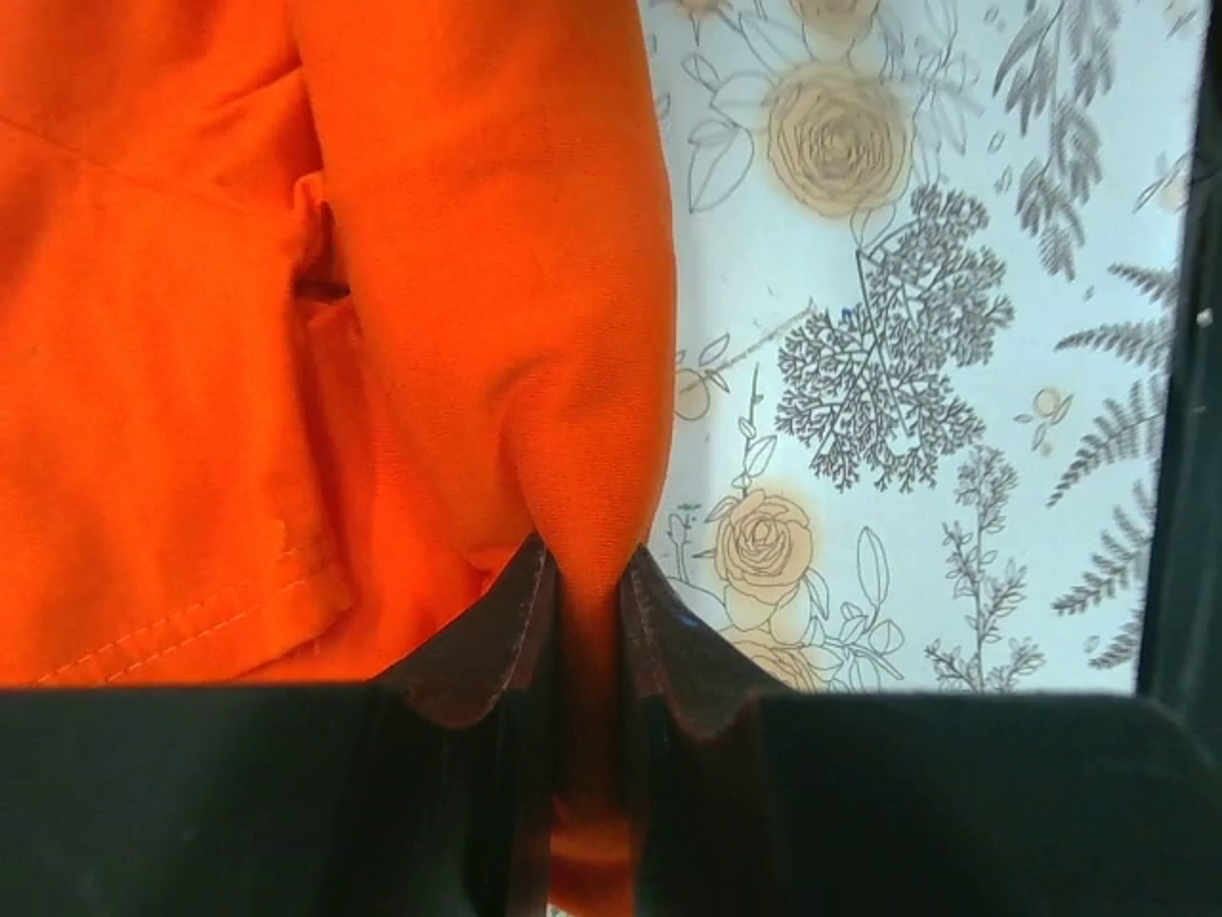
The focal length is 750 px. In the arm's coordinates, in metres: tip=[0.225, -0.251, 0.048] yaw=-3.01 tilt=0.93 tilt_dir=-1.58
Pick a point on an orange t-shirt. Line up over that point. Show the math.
Orange t-shirt: pixel (230, 344)
Spot straight below the gripper: (589, 556)
Error right in the image ~ -0.071 m
Error up in the image ~ 0.041 m
Image right, in the arm's axes = (cos(yaw), sin(yaw)) = (cos(-3.01), sin(-3.01)) = (-0.991, -0.131)
Image up, in the arm's axes = (-sin(yaw), cos(yaw)) = (0.131, -0.991)
Move = error right * image right + error up * image up = -0.071 * (-0.991, -0.131) + 0.041 * (0.131, -0.991) = (0.076, -0.031) m
New position = tip + move = (0.225, -0.251) + (0.076, -0.031) = (0.301, -0.282) m
Distance to move = sqrt(0.076**2 + (-0.031)**2) = 0.082 m
Lined up already (within 0.02 m)? 0.082 >= 0.02, so no
